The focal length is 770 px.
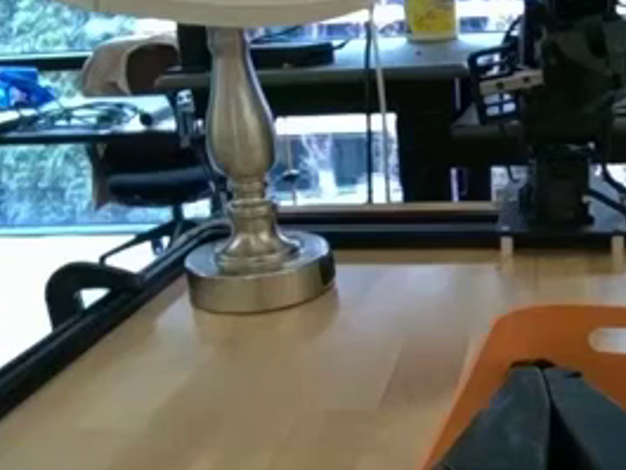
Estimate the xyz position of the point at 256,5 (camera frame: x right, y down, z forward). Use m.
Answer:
(-0.036, -0.160, 0.560)

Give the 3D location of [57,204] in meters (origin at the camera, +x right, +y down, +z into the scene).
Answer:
(-1.128, -0.132, 3.754)

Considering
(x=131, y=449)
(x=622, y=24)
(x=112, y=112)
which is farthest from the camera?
(x=112, y=112)

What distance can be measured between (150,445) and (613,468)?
1.405 feet

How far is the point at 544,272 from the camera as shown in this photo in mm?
666

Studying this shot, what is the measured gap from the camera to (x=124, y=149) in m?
2.093

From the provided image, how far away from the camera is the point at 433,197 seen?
1.159 meters

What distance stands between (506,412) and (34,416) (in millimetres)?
484

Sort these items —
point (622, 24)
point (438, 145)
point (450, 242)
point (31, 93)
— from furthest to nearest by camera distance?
point (31, 93)
point (438, 145)
point (450, 242)
point (622, 24)

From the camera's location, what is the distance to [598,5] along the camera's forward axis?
54.4 cm

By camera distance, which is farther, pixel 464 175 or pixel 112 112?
pixel 112 112

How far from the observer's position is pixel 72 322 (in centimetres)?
63.2

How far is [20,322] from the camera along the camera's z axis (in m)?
3.378

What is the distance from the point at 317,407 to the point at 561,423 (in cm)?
41.2

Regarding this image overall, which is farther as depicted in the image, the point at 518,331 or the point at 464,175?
the point at 464,175

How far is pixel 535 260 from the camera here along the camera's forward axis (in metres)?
0.696

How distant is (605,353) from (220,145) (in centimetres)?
38.8

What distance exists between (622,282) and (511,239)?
0.424 ft

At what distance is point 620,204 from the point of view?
2.416ft

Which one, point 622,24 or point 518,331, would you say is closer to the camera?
point 518,331

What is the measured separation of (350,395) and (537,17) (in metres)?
0.319

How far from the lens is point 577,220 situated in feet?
2.359

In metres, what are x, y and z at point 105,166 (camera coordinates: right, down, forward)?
(-0.535, -0.178, 2.179)
